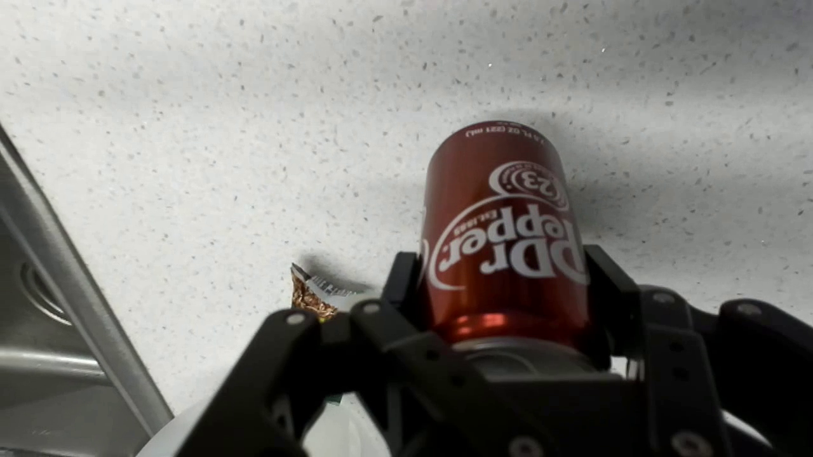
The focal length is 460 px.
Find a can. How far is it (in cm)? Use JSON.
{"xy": [503, 280], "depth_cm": 13.0}
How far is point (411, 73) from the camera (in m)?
0.213
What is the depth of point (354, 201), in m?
0.259
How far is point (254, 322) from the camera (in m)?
0.332
